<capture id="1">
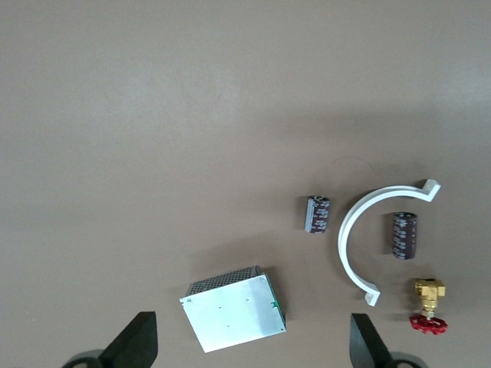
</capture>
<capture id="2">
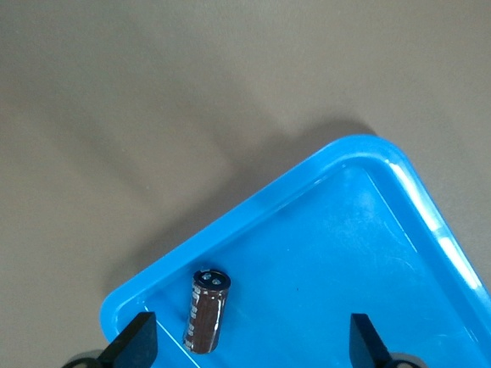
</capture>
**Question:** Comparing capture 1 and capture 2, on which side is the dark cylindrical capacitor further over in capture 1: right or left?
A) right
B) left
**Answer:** A

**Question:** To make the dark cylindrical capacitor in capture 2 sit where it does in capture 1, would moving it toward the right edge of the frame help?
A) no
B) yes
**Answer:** B

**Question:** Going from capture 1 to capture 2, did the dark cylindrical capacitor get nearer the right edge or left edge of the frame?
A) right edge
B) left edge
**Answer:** B

